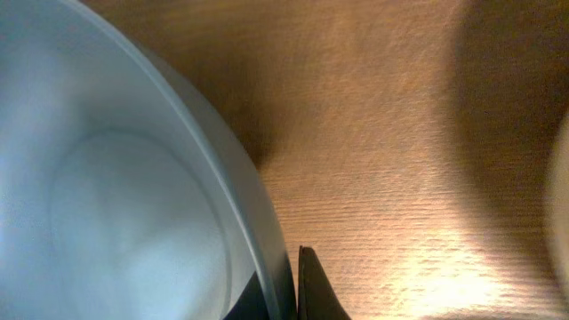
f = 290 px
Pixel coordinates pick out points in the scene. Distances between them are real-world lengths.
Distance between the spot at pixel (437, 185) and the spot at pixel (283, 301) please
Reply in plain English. About 9.7cm, straight-line.
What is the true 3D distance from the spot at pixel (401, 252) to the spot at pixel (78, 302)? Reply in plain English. approx 16.6cm
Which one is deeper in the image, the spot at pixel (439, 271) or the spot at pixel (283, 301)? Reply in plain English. The spot at pixel (439, 271) lies farther out.
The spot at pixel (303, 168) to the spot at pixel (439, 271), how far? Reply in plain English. Somewhere around 7.9cm.
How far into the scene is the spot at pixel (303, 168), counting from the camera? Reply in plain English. 13.8cm, roughly.
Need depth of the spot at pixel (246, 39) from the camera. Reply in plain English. 13.6cm.
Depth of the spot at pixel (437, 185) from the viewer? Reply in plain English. I'd say 13.0cm.
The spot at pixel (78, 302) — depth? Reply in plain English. Approximately 15.0cm.
